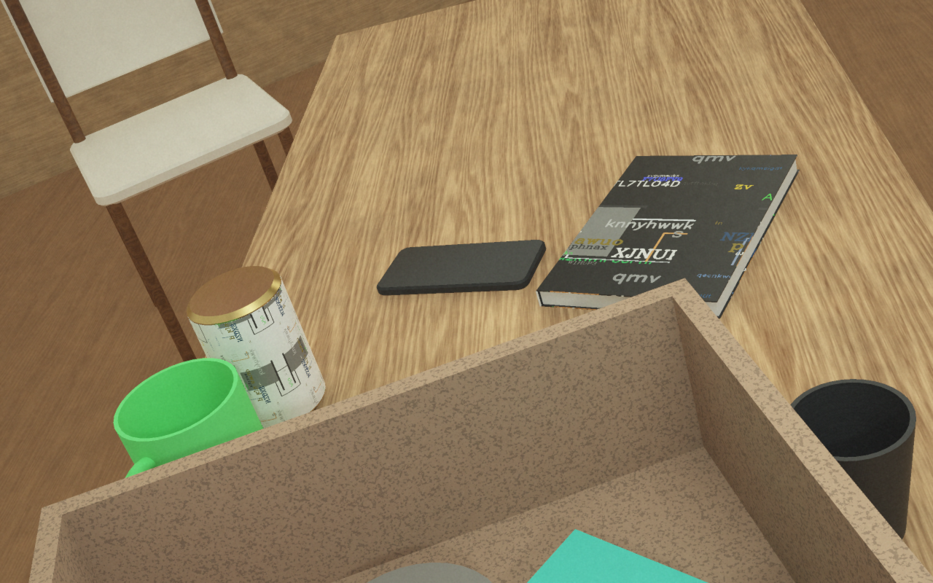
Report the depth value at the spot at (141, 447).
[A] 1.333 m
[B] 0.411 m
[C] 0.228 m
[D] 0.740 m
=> D
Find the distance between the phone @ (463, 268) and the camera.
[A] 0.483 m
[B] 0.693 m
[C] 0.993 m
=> C
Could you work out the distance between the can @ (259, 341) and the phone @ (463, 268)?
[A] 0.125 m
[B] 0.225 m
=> B
